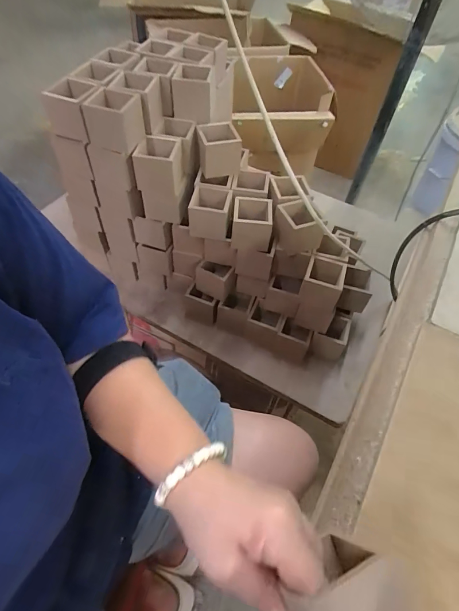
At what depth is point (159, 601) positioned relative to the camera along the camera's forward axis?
0.571 metres

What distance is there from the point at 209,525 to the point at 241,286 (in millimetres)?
502

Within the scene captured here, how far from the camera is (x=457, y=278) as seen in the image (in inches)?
18.63

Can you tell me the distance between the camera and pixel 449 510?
31.7 cm

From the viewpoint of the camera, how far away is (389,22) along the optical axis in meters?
1.274

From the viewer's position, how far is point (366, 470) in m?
0.340

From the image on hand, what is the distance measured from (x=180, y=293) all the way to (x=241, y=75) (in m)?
0.805

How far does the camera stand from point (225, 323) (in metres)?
0.702

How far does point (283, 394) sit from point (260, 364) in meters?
0.069

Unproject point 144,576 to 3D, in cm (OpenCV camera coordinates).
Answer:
(-14.0, 44.8, 59.7)

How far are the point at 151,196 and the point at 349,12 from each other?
1157mm

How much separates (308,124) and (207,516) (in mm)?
1152

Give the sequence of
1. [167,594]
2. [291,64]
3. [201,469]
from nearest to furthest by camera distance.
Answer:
[201,469], [167,594], [291,64]

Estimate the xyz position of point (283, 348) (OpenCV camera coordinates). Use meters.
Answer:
(0.099, 0.079, 0.670)

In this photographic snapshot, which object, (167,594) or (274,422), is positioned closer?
(274,422)

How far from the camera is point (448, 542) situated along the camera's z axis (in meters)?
0.303

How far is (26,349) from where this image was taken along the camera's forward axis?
202 mm

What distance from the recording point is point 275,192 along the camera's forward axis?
61.4 cm

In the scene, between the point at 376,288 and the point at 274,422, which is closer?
the point at 274,422

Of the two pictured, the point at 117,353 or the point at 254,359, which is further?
the point at 254,359

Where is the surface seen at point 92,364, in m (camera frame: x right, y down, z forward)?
(-0.108, 0.046, 0.286)

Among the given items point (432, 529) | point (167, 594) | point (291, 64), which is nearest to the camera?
point (432, 529)

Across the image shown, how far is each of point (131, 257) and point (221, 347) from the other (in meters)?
0.255
